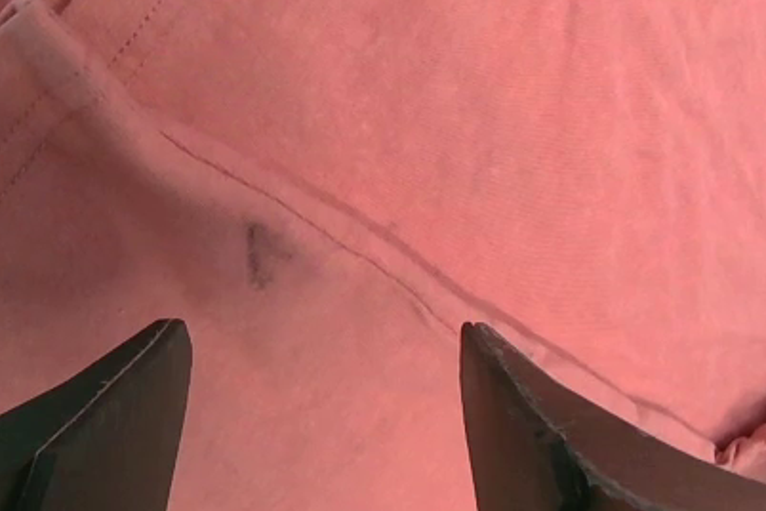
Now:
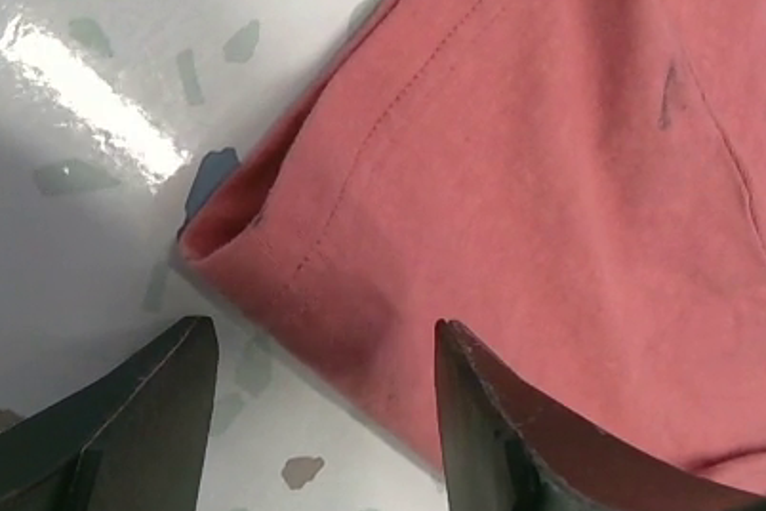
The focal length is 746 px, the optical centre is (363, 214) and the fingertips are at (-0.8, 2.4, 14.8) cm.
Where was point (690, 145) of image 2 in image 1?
[317, 286]
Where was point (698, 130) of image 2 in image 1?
[323, 269]
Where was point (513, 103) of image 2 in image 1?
[34, 313]
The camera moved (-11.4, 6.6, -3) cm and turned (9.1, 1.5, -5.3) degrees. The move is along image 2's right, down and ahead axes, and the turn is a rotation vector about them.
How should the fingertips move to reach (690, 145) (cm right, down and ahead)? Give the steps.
In image 1: (317, 286)
Lens distortion: small
Corrected for the turn = (317, 286) rotated by (-9.1, -1.5, 5.3) degrees = (284, 403)
Parallax in x = 284 - 690 = -406 px
Pixels from centre = 284 - 363 = -79 px
Depth = (focal length * move right - pixels from centre * move ahead) / parallax = (746 * (-11.4) - (-79) * (-3)) / (-406) = (-8504.4 - 237) / (-406) = -8741.4 / (-406) = 21.5 cm
Right of the camera = (x - centre x) * depth / focal length = (690 - 363) * 21.5 / 746 = 9.4 cm
Down from the camera = (y - centre y) * depth / focal length = (145 - 214) * 21.5 / 746 = -2.0 cm
Offset = (right, down, depth) - fingertips = (9.4, -2.0, 21.5) - (-0.8, 2.4, 14.8) = (10.2, -4.4, 6.7) cm
Between the fingers? no
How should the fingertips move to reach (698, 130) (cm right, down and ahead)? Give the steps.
In image 1: (323, 269)
Lens distortion: small
Corrected for the turn = (323, 269) rotated by (-9.1, -1.5, 5.3) degrees = (292, 386)
Parallax in x = 292 - 698 = -406 px
Pixels from centre = 292 - 363 = -71 px
Depth = (focal length * move right - pixels from centre * move ahead) / parallax = (746 * (-11.4) - (-71) * (-3)) / (-406) = (-8504.4 - 213) / (-406) = -8717.4 / (-406) = 21.5 cm
Right of the camera = (x - centre x) * depth / focal length = (698 - 363) * 21.5 / 746 = 9.7 cm
Down from the camera = (y - centre y) * depth / focal length = (130 - 214) * 21.5 / 746 = -2.4 cm
Offset = (right, down, depth) - fingertips = (9.7, -2.4, 21.5) - (-0.8, 2.4, 14.8) = (10.5, -4.8, 6.7) cm
Between the fingers? no
